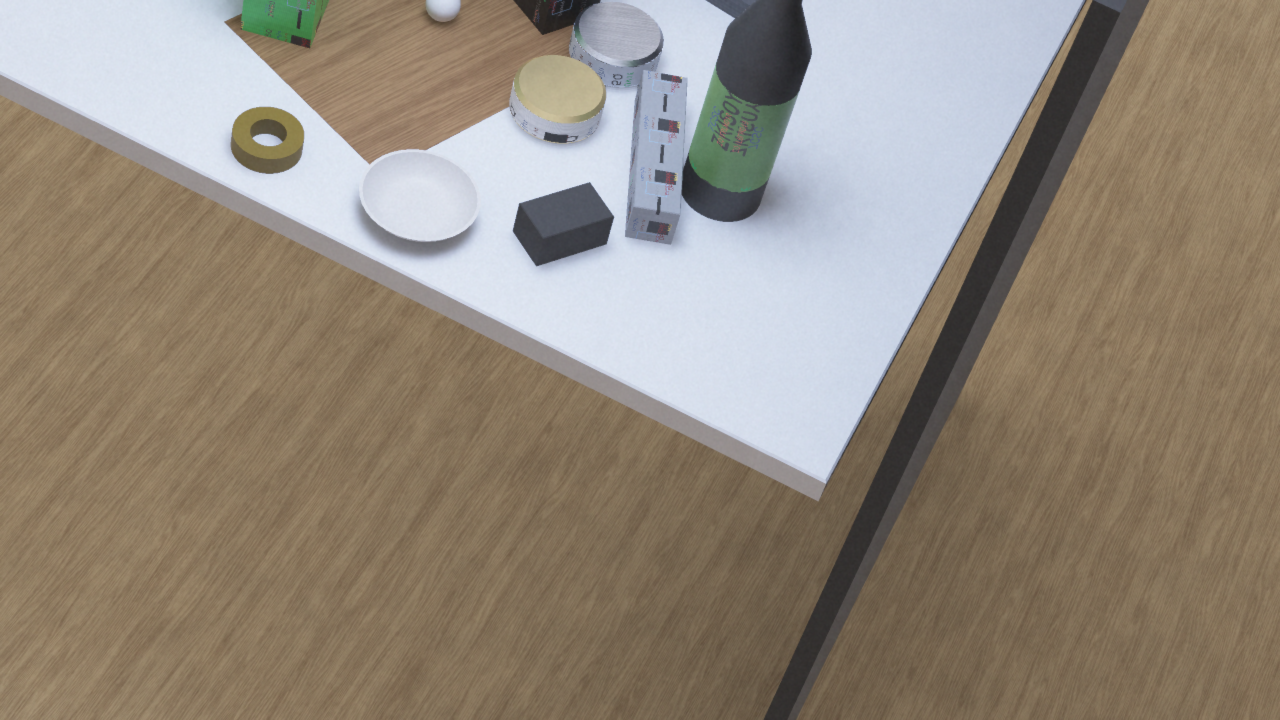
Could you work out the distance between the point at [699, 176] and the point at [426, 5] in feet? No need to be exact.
1
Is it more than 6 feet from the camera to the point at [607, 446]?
yes
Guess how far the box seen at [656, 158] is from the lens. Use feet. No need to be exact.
7
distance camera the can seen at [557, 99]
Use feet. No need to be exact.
7
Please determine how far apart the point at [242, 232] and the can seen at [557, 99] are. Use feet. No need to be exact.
4
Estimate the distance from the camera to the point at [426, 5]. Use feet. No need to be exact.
8
